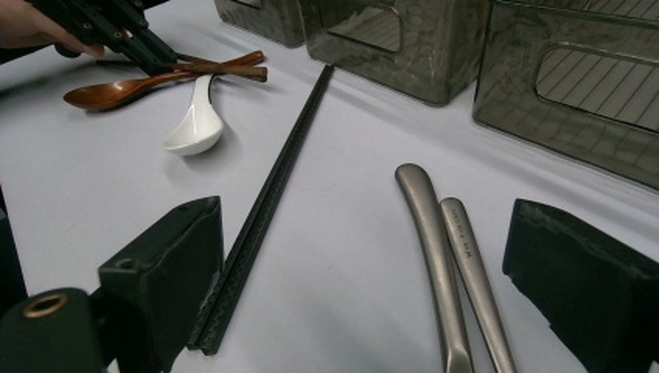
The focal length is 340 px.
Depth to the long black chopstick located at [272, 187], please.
0.206 meters, roughly.
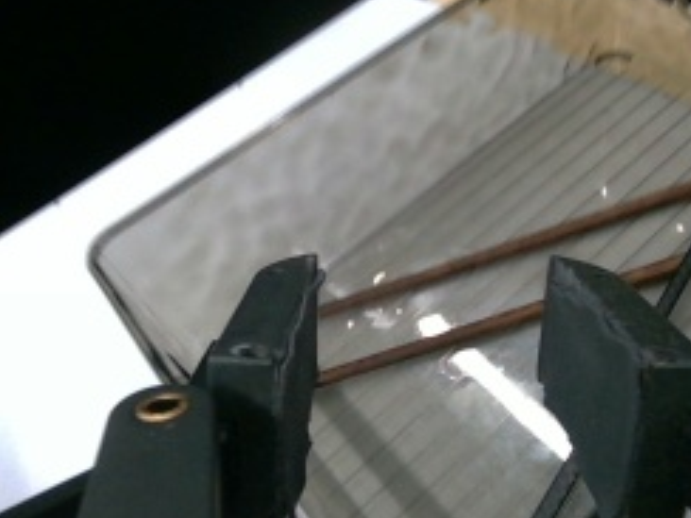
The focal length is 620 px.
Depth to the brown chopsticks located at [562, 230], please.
0.239 meters, roughly.
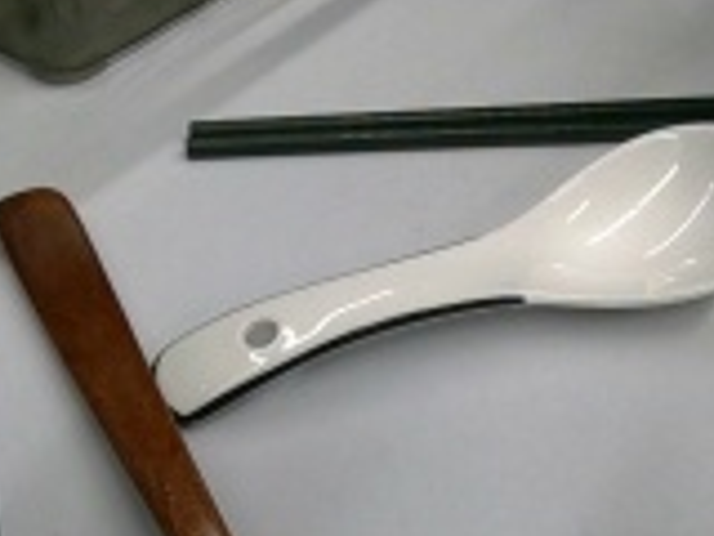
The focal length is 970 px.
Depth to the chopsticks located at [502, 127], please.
0.236 meters, roughly.
